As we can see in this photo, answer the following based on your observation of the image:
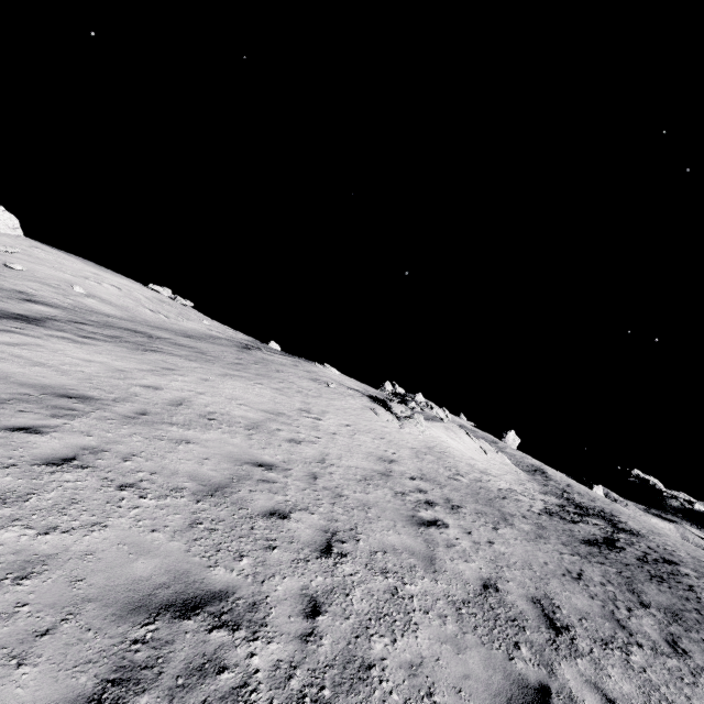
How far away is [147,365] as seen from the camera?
11.1 m

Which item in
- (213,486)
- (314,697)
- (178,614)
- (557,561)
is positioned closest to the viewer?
(314,697)

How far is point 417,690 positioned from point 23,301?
16952mm

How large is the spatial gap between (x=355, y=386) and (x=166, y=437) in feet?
59.5

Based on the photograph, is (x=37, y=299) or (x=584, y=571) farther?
(x=37, y=299)

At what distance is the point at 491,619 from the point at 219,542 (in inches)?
168

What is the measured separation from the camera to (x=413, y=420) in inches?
714

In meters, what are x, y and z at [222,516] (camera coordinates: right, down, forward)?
(-1.96, 2.49, 5.34)

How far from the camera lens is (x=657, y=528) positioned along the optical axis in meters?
25.3

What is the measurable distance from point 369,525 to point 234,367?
33.7ft

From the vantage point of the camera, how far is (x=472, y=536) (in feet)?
28.3

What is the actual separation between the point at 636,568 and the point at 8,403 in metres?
17.3

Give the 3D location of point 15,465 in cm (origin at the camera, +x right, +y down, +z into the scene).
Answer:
(-442, 150, 462)

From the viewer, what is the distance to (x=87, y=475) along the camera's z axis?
16.4 ft

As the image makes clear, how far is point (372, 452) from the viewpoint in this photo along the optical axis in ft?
40.3

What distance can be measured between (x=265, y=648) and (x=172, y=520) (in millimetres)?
2172

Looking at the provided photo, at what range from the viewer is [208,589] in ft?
12.8

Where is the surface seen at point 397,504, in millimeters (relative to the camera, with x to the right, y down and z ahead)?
(1131, 3774, 8719)

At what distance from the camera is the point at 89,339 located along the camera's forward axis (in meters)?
11.6

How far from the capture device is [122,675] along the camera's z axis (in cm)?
274

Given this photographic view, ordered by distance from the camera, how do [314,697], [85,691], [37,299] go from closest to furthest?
[85,691] → [314,697] → [37,299]

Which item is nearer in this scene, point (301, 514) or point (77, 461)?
point (77, 461)

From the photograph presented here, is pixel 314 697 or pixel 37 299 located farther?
pixel 37 299
